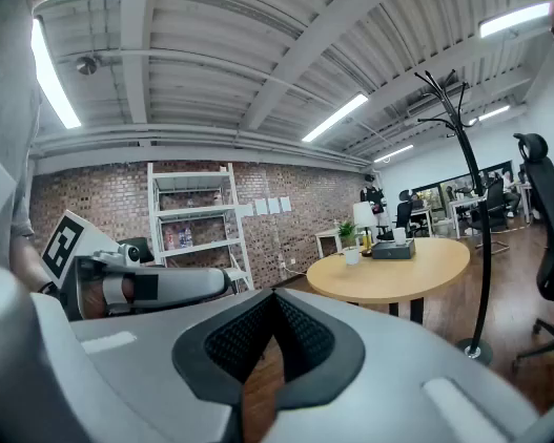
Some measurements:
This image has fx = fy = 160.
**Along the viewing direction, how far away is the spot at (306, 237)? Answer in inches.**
Roughly 134.8 inches

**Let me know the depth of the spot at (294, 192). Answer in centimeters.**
Roughly 344.6 centimeters

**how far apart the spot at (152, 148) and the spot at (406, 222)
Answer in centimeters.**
Roughly 436.1 centimeters

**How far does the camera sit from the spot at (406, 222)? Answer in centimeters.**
Roughly 233.4 centimeters

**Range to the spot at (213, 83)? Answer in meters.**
Roughly 1.587 meters

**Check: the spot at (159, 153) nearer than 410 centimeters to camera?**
Yep

